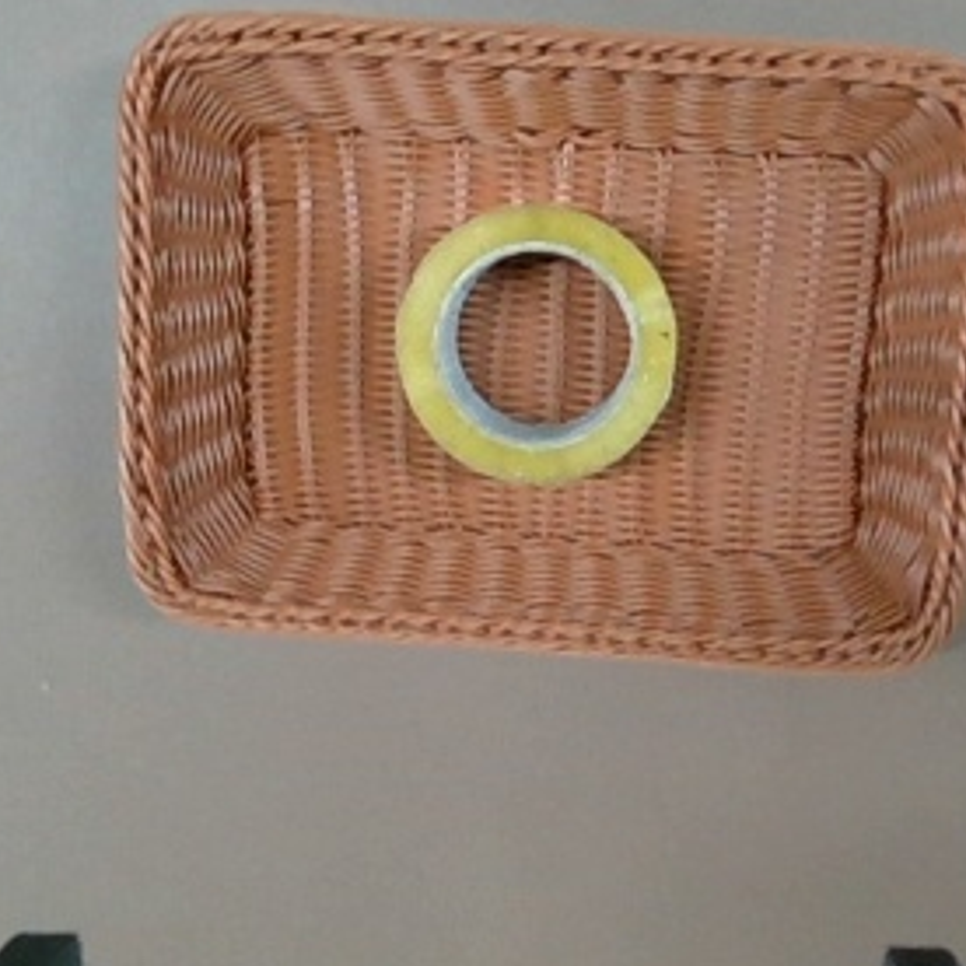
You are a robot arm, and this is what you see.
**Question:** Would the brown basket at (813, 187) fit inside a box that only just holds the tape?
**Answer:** No.

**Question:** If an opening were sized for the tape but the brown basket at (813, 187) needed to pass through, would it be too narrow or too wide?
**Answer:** Too narrow.

